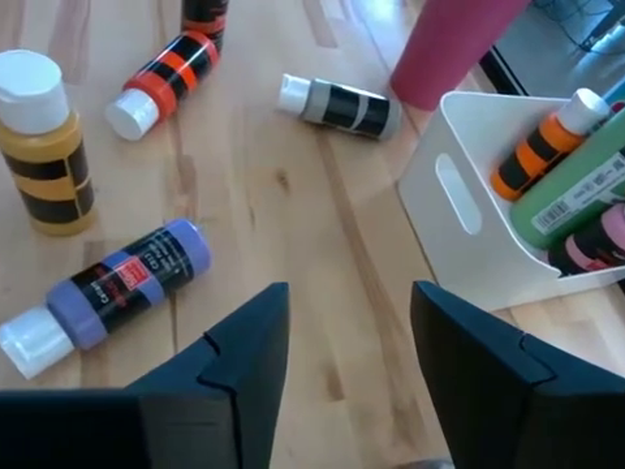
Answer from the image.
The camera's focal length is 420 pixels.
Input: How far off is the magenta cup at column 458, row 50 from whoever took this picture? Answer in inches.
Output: 13.8in
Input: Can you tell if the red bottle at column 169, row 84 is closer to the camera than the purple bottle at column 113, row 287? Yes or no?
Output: no
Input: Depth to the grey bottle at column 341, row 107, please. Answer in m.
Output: 0.328m
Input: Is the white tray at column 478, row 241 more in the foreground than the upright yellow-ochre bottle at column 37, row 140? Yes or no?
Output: no
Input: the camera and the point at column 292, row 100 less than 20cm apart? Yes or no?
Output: no
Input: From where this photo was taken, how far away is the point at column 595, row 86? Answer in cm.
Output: 253.2cm
